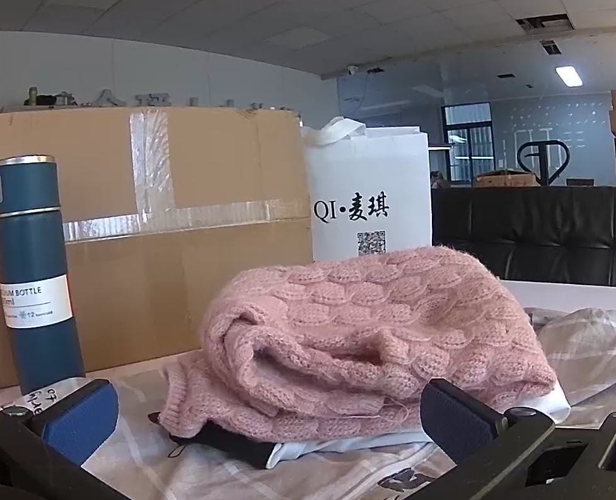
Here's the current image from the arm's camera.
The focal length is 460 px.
- Estimate the extra distance from the camera to the spot at pixel (485,42) compared with the sweater at (371,343).
- 451.8 centimeters.
- Compared with the spot at pixel (473,218), is the spot at pixel (235,465) closer to the camera? Answer yes or no.
- yes
- How far off is the spot at pixel (9,310) from whoever took this picture?
- About 34.3 centimeters from the camera.
- Estimate depth: the spot at pixel (341,174).
- Its depth is about 69.2 centimeters.
- What is the Euclidean distance between the sweater at (371,343) and the spot at pixel (235,465)?
- Just about 11.0 centimeters.
